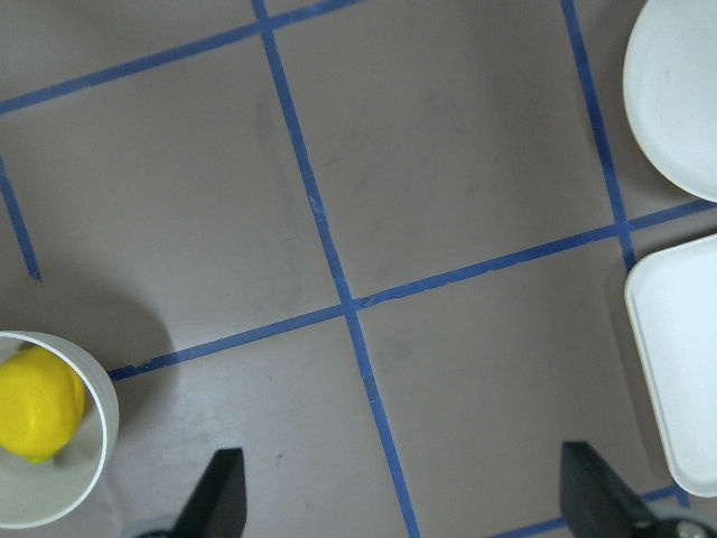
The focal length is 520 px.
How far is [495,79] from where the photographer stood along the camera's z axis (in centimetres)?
42.1

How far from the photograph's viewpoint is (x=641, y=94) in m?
0.414

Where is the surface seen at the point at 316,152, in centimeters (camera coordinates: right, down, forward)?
(-3.6, -9.5, 42.8)

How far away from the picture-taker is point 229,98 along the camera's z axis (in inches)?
16.65

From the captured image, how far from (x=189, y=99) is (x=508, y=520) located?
45.3 centimetres

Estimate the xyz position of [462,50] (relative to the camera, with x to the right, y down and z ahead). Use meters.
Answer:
(0.081, -0.175, 0.419)

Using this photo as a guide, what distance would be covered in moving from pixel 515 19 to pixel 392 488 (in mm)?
406

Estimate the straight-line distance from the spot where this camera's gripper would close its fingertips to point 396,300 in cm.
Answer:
28.3

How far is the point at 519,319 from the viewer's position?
443 millimetres

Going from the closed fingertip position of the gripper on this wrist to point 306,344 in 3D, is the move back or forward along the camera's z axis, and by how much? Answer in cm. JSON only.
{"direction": "forward", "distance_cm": 28.5}

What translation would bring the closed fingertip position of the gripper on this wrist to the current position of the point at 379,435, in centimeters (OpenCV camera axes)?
(0.4, 8.7, 29.4)

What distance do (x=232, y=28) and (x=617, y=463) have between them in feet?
1.613

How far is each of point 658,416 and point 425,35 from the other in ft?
1.231

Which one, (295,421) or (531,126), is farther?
(295,421)

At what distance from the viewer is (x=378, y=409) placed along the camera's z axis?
45.2 cm

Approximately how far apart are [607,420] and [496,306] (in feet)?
0.465

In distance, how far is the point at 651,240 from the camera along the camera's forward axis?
43.6cm

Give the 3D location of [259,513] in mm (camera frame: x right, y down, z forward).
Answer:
(-90, 218, 463)

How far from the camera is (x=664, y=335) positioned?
1.451 feet

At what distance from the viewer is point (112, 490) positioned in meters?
0.464

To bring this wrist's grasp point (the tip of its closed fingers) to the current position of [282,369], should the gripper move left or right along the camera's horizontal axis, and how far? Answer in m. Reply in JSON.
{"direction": "left", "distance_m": 0.079}

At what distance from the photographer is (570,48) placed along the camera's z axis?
418 millimetres

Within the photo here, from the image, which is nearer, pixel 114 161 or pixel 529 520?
pixel 114 161

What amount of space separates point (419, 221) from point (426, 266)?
0.125ft
